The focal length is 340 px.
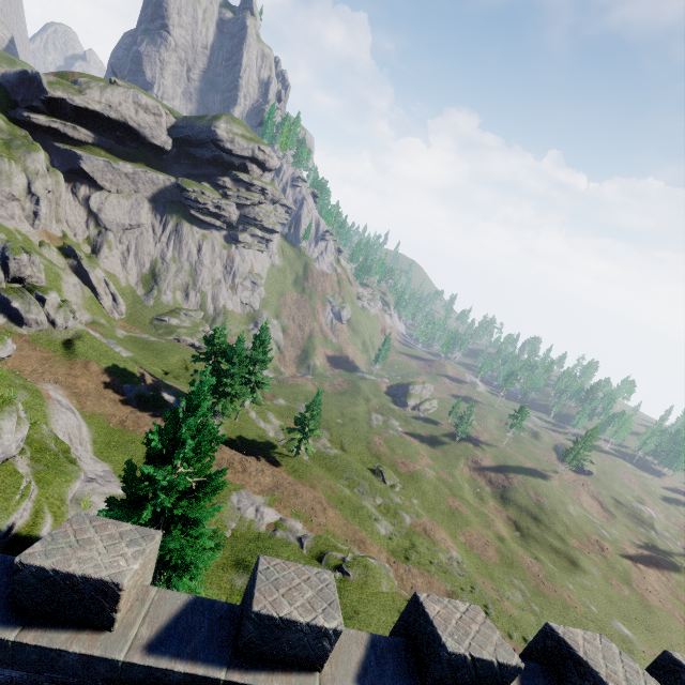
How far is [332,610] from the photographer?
16.6 ft

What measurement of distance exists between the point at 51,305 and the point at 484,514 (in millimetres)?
67977

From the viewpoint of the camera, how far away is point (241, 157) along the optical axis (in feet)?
247

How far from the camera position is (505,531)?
57.5m

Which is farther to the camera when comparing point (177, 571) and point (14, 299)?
point (14, 299)

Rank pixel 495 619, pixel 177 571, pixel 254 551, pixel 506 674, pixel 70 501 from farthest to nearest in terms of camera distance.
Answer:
pixel 495 619 > pixel 254 551 > pixel 70 501 > pixel 177 571 > pixel 506 674

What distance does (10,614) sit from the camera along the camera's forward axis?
449cm

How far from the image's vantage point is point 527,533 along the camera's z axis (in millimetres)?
59312

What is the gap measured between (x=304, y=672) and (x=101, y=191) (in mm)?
83600

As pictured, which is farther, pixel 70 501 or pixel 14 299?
pixel 14 299

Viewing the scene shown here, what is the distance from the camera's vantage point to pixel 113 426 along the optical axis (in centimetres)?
3428

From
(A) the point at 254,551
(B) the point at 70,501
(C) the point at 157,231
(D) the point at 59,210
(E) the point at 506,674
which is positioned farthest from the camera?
(C) the point at 157,231

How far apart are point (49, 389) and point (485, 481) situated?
72942mm

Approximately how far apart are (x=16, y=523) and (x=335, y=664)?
1904 cm

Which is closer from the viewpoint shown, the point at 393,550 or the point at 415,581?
the point at 415,581

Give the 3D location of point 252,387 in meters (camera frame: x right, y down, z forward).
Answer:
(-11.97, 6.02, 45.34)

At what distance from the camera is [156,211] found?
237 feet

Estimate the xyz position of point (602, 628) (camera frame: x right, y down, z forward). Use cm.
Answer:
(3235, 3568, 4269)

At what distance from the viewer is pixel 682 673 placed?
6742 mm

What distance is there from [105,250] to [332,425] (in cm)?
5447

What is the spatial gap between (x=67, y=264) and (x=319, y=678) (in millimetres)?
71095

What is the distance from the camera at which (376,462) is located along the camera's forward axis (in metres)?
59.2

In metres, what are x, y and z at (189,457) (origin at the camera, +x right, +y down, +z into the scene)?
(-5.67, 4.28, 12.73)
